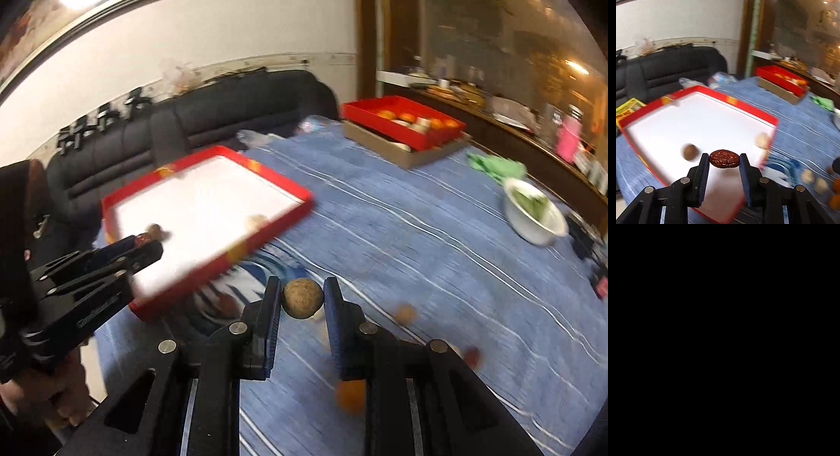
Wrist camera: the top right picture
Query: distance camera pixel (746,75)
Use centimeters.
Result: Somewhere near 154.9 cm.
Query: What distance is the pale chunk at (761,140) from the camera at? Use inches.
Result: Close to 8.8 in.
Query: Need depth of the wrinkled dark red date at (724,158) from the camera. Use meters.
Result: Maybe 0.114 m.
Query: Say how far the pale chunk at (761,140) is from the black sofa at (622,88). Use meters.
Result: Approximately 1.071 m.
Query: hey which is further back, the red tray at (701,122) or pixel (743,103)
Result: Pixel (743,103) is the farther one.
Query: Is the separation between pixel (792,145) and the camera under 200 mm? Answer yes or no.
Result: no
